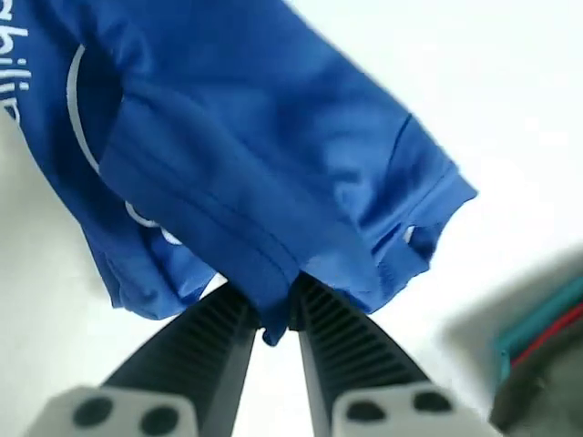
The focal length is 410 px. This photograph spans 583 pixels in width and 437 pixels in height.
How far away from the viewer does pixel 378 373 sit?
0.087 metres

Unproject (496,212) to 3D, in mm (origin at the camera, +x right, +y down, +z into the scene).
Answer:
(128, -4, 269)

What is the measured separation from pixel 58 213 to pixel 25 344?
69 mm

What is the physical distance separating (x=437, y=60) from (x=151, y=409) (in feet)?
0.821

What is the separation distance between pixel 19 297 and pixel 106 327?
4.4 cm

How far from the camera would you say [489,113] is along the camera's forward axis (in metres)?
0.264

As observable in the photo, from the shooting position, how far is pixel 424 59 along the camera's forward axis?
0.253 metres

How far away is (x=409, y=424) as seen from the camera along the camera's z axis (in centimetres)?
7.0

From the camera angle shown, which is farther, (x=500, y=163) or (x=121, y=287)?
(x=500, y=163)

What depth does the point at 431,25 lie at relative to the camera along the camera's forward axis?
25.2 centimetres

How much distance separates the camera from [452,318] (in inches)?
10.42

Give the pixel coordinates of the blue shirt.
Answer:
(246, 154)

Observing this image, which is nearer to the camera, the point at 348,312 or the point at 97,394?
the point at 97,394

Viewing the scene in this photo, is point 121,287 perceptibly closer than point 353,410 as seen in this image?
No

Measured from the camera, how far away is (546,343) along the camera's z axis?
0.236 metres

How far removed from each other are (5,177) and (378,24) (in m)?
0.219

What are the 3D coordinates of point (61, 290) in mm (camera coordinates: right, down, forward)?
(-123, 37, 212)

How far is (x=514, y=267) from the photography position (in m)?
0.274
